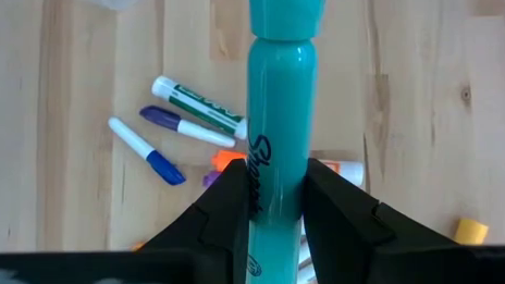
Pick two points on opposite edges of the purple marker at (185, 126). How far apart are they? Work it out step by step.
Physical size ≈ 8.8 cm
Endpoints: (141, 109), (234, 145)
Size in pixels = √((234 - 141)² + (145 - 109)²) = 100 px
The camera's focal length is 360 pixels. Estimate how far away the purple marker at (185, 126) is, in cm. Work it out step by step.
Distance = focal length · physical size / size in pixels = 360 · 8.8 / 100 = 31.7 cm
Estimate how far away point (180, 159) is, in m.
0.31
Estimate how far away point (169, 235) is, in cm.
6.2
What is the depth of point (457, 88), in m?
0.29
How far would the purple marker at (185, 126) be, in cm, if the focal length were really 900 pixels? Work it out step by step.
Distance = focal length · physical size / size in pixels = 900 · 8.8 / 100 = 79.2 cm
